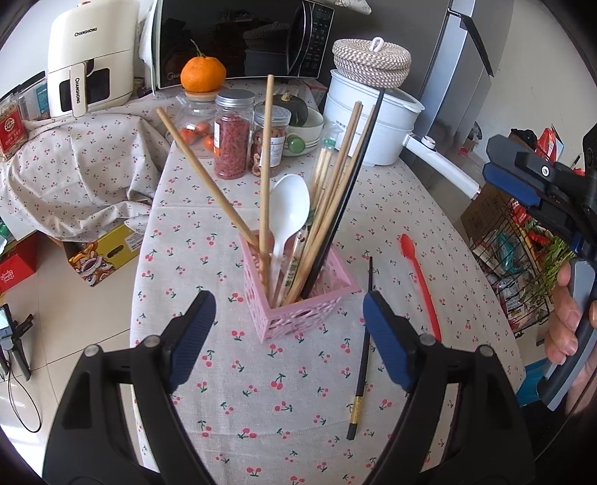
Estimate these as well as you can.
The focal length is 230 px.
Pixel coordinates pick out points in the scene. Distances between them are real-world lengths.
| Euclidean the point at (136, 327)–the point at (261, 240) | 0.179 m. |
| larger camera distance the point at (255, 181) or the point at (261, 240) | The point at (255, 181). |
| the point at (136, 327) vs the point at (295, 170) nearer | The point at (136, 327). |
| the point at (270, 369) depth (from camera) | 0.205 m. |
